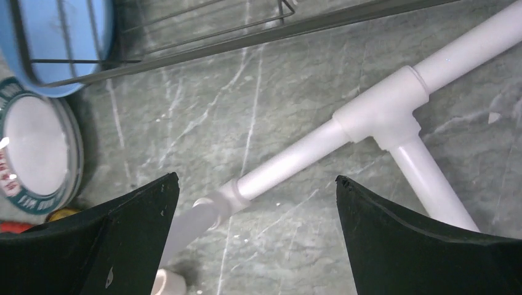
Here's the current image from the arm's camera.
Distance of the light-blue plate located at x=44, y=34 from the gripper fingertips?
38.7 cm

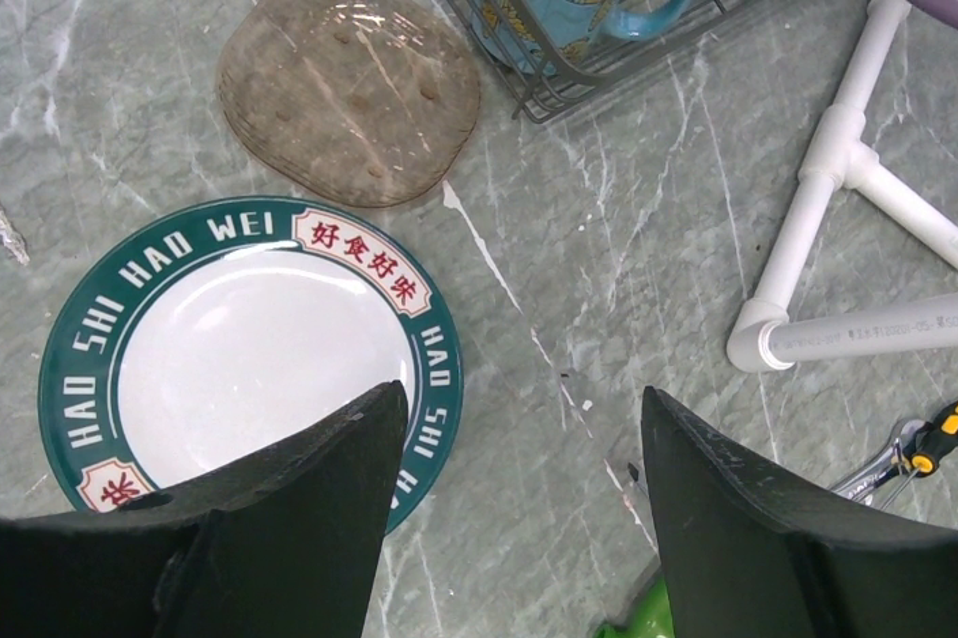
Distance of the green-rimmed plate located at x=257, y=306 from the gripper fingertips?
23.1 cm

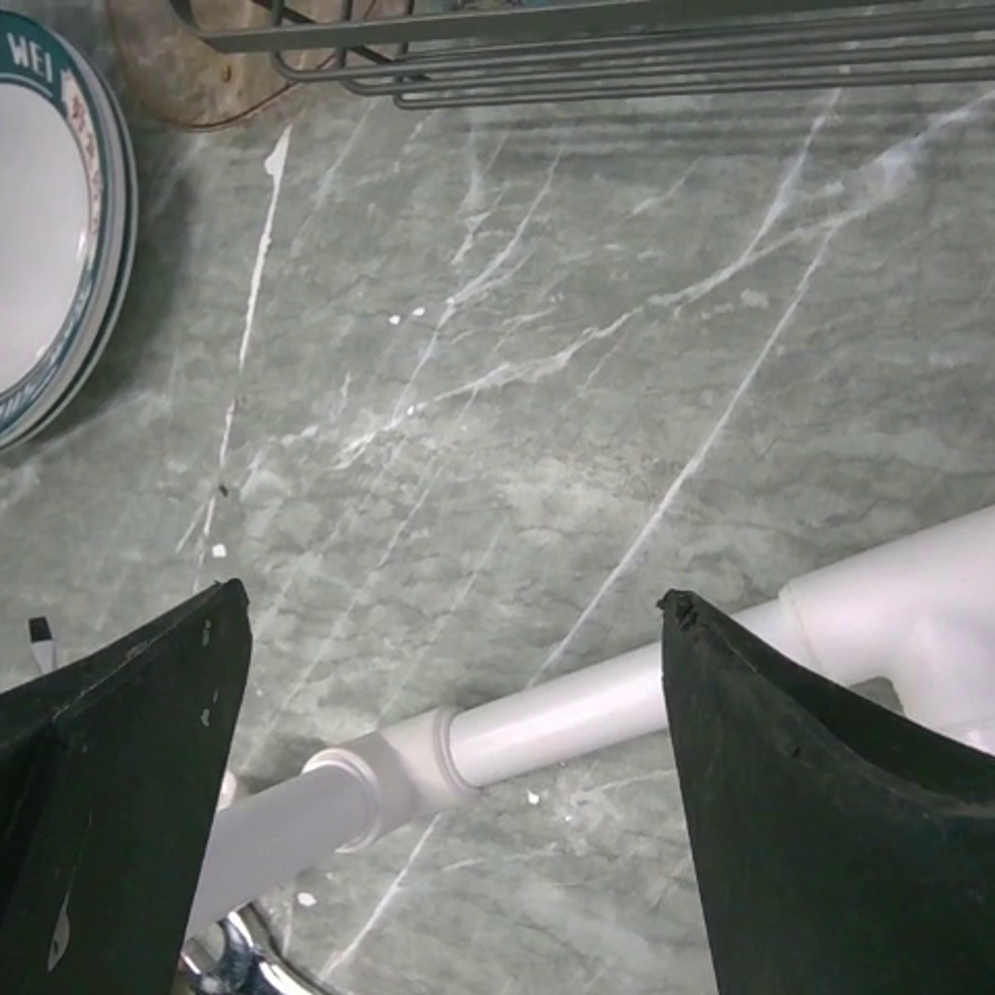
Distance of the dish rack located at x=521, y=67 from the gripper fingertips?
24.5 cm

